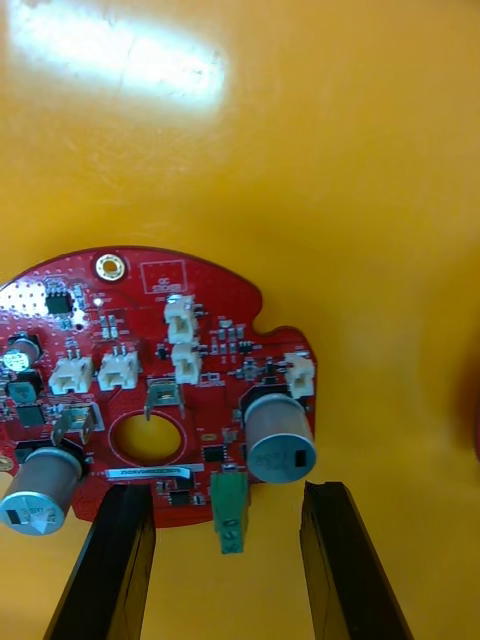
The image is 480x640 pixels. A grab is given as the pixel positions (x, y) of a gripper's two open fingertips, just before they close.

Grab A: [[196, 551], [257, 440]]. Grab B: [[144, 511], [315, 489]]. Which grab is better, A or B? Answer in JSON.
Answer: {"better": "B", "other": "blocked"}

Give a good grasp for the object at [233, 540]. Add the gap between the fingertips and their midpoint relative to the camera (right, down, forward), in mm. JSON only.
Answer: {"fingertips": [[178, 511], [283, 491]], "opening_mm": 32, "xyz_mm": [0, 56, 115]}

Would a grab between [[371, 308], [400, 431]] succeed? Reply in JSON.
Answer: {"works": false, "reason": "misses"}

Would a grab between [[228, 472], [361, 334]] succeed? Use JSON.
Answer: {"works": true}

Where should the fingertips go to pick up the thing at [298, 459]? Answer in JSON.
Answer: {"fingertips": [[274, 302], [280, 492]]}

